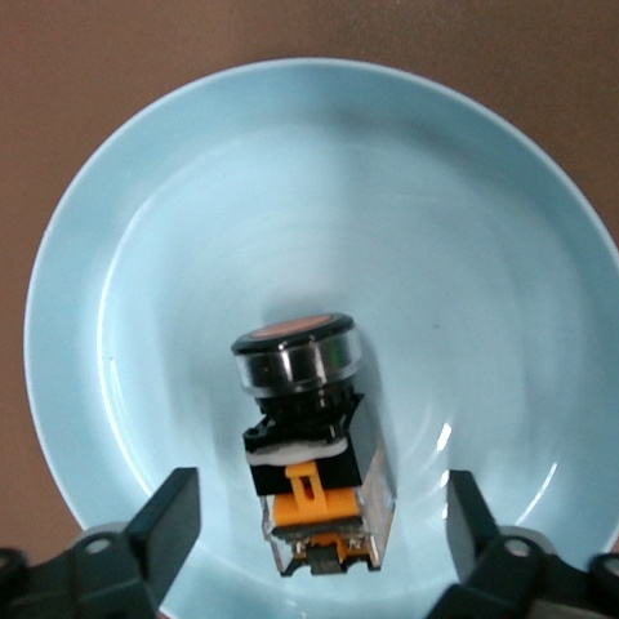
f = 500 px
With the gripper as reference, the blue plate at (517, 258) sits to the right.
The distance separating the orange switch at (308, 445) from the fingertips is 5 centimeters.
